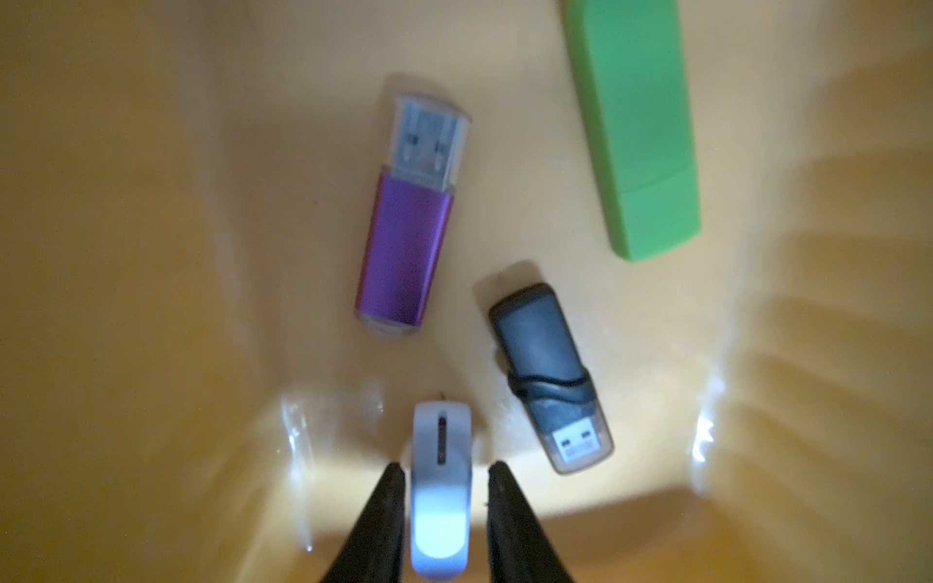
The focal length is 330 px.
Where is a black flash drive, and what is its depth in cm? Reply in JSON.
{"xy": [549, 377], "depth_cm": 9.0}
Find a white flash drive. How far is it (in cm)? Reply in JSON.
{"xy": [442, 440], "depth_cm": 8.7}
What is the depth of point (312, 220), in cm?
7.8
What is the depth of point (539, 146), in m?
0.076
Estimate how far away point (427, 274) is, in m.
0.081
